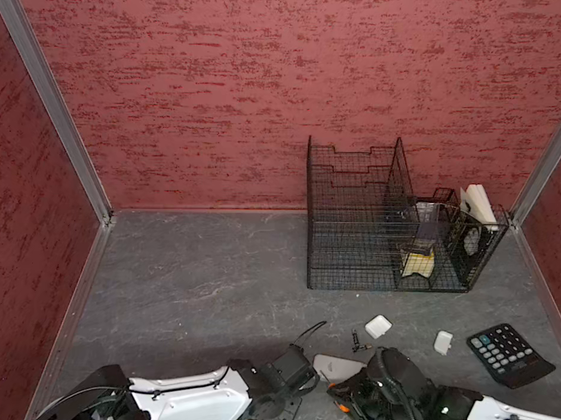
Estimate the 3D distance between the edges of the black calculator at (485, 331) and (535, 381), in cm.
13.7
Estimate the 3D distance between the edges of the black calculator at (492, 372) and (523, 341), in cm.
10.8
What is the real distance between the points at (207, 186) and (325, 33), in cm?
51.9
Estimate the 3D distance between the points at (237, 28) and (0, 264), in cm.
65.4
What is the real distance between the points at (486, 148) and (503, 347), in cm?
50.5
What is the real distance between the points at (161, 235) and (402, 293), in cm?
66.0
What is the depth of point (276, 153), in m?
1.12
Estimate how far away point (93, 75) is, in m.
0.96
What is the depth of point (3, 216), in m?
0.84
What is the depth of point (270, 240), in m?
1.18
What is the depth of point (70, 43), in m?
0.91
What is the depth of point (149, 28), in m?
0.88
